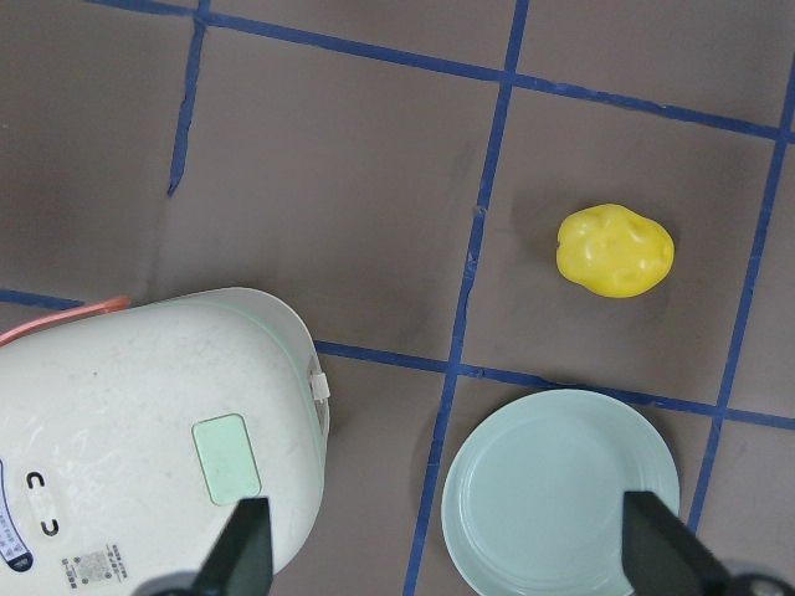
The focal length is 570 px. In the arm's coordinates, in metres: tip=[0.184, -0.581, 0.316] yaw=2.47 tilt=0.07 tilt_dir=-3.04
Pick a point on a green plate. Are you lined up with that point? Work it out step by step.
Green plate: at (539, 478)
Spot straight below the gripper: (397, 351)
Error right in the picture ≈ 0.120 m
Error up in the picture ≈ -0.111 m
Picture right, in the arm's axes = (cos(yaw), sin(yaw)) = (cos(2.47), sin(2.47)) = (-0.783, 0.622)
Picture up, in the arm's axes = (-sin(yaw), cos(yaw)) = (-0.622, -0.783)
Move = error right × picture right + error up × picture up = 0.120 × (-0.783, 0.622) + (-0.111) × (-0.622, -0.783) = (-0.025, 0.162) m
Goal = tip + move = (0.184, -0.581) + (-0.025, 0.162) = (0.159, -0.419) m
Distance to move = √((-0.025)² + 0.162²) = 0.164 m
Lined up (within 0.02 m)? 0.164 ≥ 0.02, so no
